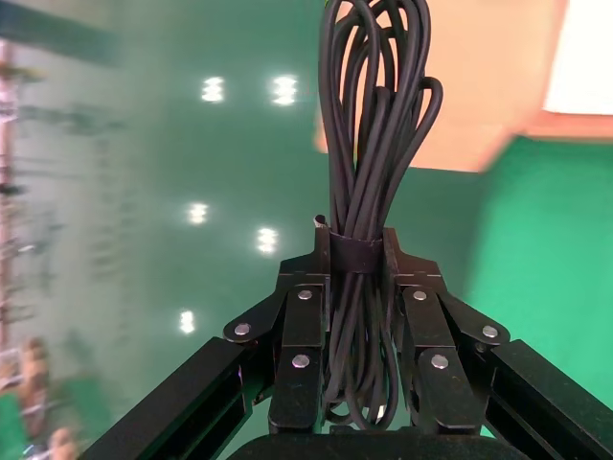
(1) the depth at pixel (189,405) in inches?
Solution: 3 inches
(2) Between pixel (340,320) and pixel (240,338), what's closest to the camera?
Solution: pixel (240,338)
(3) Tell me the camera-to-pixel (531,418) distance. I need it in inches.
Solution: 3 inches
